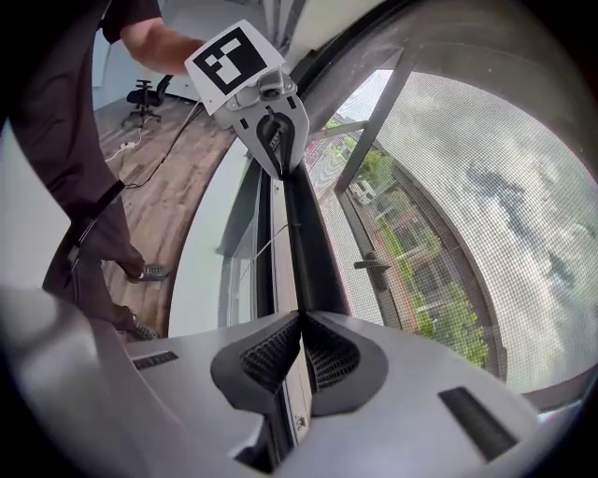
Prompt: bar visible?
Response: yes

Prompt: Now determine: the surface at x=382, y=281 or the surface at x=241, y=153, which is farther from the camera? Answer in a sentence.
Response: When the surface at x=382, y=281 and the surface at x=241, y=153 are compared by camera distance, the farther is the surface at x=241, y=153.

Prompt: Range to the surface at x=302, y=298? Answer in a sentence.
Response: The surface at x=302, y=298 has a depth from the camera of 11.8 centimetres.

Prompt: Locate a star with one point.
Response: This photo doesn't show any star.

